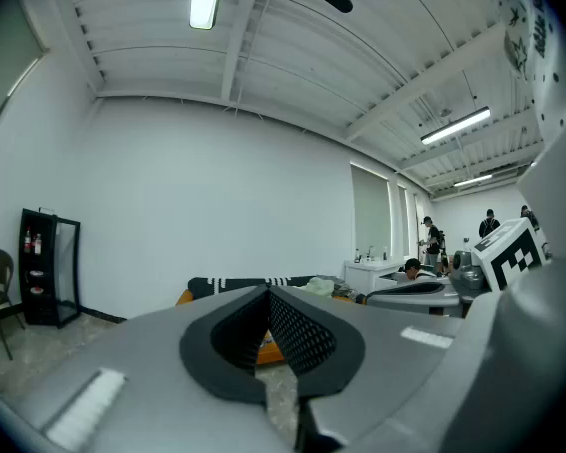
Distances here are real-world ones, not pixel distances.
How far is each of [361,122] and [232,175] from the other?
6.541ft

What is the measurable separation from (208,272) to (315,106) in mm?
2415

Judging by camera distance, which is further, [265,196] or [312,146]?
[312,146]

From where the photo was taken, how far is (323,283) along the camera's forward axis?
1.435 metres

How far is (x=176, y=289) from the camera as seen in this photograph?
3.933 feet

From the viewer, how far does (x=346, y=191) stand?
2252 mm

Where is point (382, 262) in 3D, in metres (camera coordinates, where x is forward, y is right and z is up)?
(2.056, 1.485, -0.553)

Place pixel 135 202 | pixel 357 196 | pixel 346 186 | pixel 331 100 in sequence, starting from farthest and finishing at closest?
pixel 357 196, pixel 346 186, pixel 331 100, pixel 135 202

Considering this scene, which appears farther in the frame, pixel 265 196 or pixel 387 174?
pixel 387 174

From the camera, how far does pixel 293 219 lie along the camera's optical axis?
1797 mm

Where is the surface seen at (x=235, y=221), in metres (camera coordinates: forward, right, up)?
(1.511, -0.489, 0.049)

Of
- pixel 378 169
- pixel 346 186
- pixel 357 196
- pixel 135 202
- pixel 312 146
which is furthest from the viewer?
pixel 378 169

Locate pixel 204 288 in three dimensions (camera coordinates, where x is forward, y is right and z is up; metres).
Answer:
(1.248, -0.711, -0.585)

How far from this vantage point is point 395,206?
10.019ft

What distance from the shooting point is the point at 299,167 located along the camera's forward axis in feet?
6.297

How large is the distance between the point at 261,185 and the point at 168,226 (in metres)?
1.073

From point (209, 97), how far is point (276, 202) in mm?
1510

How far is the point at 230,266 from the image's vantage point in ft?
4.746

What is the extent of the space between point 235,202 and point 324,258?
1.301m

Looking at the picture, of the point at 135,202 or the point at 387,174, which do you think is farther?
the point at 387,174

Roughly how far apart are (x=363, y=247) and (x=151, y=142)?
338.6 centimetres

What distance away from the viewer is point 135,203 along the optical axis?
3.539ft

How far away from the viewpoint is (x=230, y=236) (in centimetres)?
147.7
